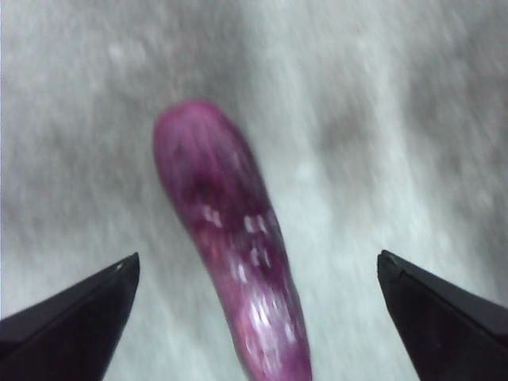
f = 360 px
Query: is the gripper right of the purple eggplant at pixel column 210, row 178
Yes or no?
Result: yes
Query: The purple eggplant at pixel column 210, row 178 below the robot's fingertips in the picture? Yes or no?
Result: no
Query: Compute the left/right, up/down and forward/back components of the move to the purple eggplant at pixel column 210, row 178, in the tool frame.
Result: left by 0.019 m; up by 0.028 m; forward by 0.016 m
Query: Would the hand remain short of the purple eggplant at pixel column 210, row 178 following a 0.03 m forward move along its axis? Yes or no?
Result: no
